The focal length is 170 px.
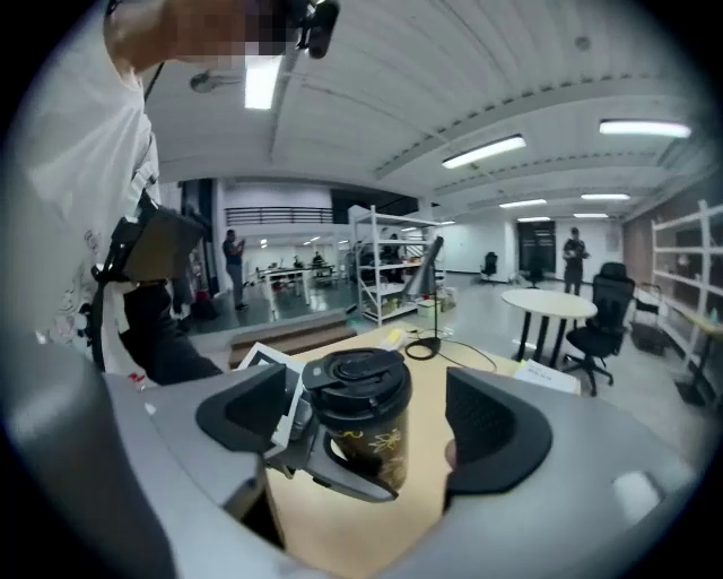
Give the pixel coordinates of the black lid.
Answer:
(355, 380)

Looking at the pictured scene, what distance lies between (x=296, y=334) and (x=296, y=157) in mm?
2478

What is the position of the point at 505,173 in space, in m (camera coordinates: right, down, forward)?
(2.663, -2.163, 2.319)

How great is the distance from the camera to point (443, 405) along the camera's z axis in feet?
1.47

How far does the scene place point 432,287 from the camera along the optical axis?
0.64m

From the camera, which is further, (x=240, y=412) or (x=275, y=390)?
(x=275, y=390)

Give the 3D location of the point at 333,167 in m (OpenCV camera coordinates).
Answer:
(-0.520, -1.962, 2.437)

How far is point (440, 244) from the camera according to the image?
664 millimetres

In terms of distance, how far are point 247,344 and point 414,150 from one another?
3.42 metres

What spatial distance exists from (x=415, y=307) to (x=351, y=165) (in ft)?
8.89

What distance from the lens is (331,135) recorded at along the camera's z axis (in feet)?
5.43

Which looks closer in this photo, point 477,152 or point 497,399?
point 497,399

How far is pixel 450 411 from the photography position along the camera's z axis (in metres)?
0.07

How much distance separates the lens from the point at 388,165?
2.50 m

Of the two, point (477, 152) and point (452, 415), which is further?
point (477, 152)

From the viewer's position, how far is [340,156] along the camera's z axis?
2158 mm

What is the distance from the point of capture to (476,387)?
53 mm

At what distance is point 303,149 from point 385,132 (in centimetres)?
110.8

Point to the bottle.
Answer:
(374, 446)
